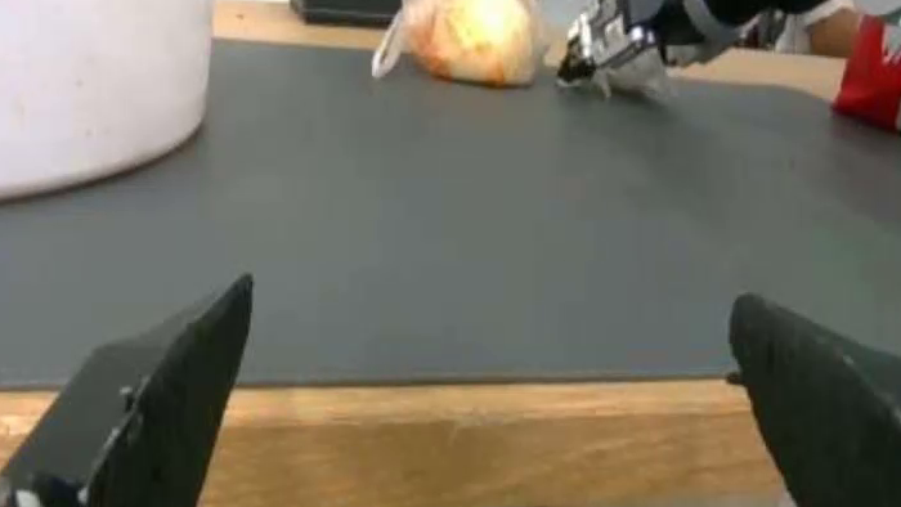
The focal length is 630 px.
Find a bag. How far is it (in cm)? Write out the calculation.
Pixel: (469, 21)
Opposite edges: (400, 9), (541, 19)
Span in the image = √((541 - 400)² + (19 - 9)²) = 141 px
True span ≈ 9.9 cm
Depth = focal length × true span / span in the image = 630 × 9.9 / 141 = 44.2 cm
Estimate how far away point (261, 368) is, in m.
0.14
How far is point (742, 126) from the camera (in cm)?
42.3
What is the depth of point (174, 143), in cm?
24.7
